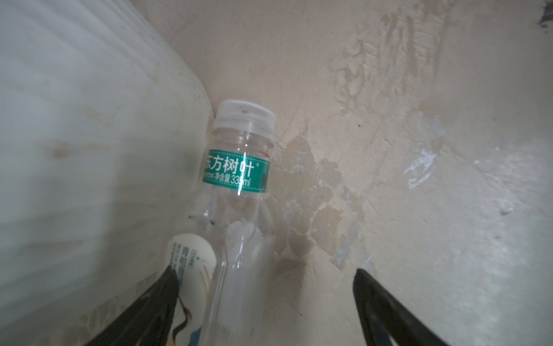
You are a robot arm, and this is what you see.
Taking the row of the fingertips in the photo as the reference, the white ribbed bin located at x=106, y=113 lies above it.
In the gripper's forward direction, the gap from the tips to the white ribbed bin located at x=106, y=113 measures 0.5 cm.
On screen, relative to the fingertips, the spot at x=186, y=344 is lower.
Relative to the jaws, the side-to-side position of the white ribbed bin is 5.3 cm left.
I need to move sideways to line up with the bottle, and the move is 2.6 cm left.
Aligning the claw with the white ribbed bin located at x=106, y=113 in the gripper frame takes 5.3 cm left and 7.4 cm up.
